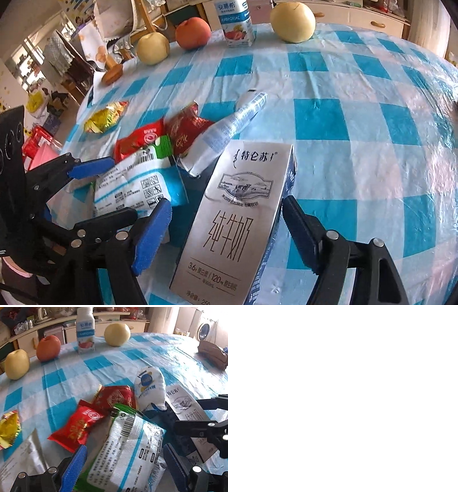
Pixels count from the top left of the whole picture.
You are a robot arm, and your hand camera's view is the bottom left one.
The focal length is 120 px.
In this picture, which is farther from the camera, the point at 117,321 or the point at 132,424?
the point at 117,321

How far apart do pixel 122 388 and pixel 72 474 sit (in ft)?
0.432

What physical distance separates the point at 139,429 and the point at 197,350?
1.958ft

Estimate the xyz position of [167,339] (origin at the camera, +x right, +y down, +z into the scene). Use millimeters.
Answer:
(240, -291, 471)

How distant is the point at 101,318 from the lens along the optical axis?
119.9 centimetres

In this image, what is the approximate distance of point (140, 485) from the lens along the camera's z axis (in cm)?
7.9

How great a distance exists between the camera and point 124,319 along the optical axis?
1312 millimetres

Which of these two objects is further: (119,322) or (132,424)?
(119,322)

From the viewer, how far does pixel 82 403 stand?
18.0 centimetres

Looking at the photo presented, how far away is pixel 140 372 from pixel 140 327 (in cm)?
164.5

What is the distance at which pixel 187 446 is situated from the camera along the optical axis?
0.125 meters

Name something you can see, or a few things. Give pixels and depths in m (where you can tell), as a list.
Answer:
- yellow wrapper (6, 431)
- white pouch (149, 387): 0.170 m
- yoghurt bottle (85, 331): 0.269 m
- blue checked tablecloth (67, 368): 0.265 m
- brown cloth (214, 354): 0.357 m
- red apple (48, 347): 0.266 m

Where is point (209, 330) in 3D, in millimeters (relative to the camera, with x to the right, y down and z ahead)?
(1956, -1604, 1625)

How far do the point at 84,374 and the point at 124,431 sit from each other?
171 mm

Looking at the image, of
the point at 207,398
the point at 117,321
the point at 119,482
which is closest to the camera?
the point at 119,482

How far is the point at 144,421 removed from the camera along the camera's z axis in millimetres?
130

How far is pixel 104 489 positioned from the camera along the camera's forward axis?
0.079 meters

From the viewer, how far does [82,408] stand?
6.43 inches
